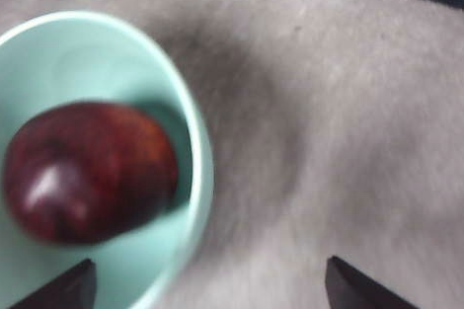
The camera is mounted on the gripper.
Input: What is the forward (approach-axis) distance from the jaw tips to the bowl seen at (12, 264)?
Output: 0.051 meters
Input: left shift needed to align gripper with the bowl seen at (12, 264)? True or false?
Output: true
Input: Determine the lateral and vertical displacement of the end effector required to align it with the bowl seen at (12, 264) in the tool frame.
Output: 0.081 meters left, 0.031 meters down
